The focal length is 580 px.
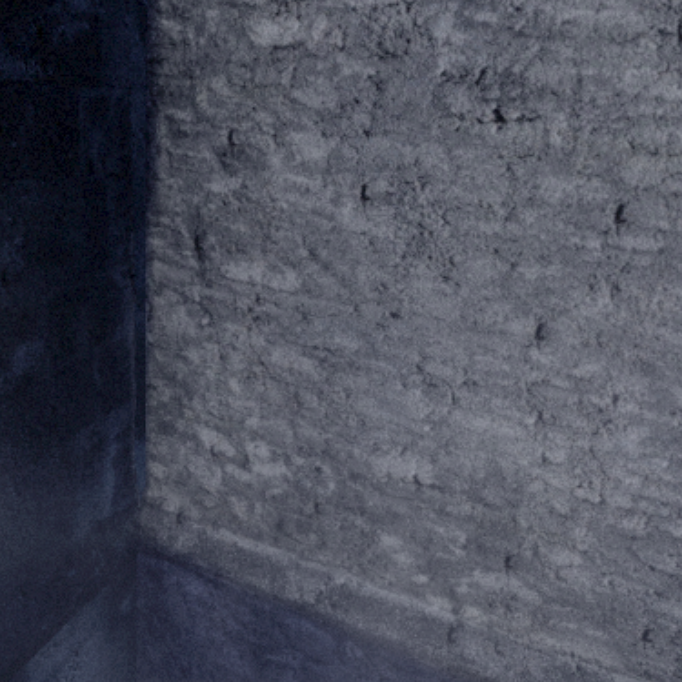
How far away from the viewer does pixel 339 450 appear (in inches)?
113

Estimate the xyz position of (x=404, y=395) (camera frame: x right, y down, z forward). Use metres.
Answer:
(0.29, 0.25, 2.63)

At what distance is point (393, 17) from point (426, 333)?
1.23m

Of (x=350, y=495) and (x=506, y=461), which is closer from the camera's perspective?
(x=506, y=461)

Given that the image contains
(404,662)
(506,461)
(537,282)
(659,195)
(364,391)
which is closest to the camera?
(659,195)

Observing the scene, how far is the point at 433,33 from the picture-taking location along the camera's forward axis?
2.13m

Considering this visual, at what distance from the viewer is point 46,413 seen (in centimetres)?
262

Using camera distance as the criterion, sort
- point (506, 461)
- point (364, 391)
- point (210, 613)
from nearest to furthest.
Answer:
1. point (506, 461)
2. point (364, 391)
3. point (210, 613)

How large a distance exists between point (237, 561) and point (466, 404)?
1.61 m

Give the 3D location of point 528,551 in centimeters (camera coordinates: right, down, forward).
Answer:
(86, 97, 262)

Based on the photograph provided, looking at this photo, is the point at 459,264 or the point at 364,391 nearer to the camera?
the point at 459,264

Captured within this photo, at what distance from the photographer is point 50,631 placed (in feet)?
9.14

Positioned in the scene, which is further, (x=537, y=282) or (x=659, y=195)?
(x=537, y=282)

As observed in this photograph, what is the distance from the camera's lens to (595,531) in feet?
8.09

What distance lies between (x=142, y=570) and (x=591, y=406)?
2692mm

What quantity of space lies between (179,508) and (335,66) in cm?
249

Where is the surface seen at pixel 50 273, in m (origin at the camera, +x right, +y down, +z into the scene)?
(-1.19, -0.27, 2.44)

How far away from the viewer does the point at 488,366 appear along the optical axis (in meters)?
2.43

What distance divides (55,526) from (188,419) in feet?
2.62

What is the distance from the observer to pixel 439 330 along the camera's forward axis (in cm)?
247

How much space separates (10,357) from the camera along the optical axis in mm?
2363

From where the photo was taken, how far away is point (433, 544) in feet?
9.23

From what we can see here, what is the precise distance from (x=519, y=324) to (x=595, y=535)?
100cm
